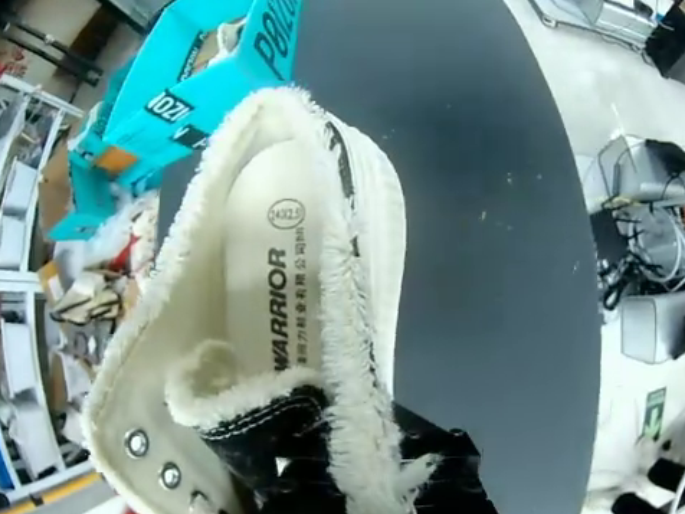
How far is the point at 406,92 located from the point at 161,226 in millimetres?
462

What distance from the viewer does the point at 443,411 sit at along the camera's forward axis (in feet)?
1.037

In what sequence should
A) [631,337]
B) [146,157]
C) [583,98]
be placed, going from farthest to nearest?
[583,98]
[631,337]
[146,157]

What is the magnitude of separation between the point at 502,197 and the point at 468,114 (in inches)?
5.15

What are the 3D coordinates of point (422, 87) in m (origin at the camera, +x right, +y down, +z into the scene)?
(0.108, -0.254, 0.388)

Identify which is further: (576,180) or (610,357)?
(610,357)

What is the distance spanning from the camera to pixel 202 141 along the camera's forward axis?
458mm

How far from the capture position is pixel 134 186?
1385mm

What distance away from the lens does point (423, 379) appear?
0.329 metres

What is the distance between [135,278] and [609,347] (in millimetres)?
2204

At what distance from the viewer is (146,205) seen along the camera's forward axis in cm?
138.4

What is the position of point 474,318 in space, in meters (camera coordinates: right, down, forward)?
(0.152, 0.070, 0.324)

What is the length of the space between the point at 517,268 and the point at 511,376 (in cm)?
13.1

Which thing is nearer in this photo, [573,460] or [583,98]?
[573,460]

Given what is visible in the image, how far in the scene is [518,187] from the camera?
331 millimetres

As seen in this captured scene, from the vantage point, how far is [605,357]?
0.732 meters

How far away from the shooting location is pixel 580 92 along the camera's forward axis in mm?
959
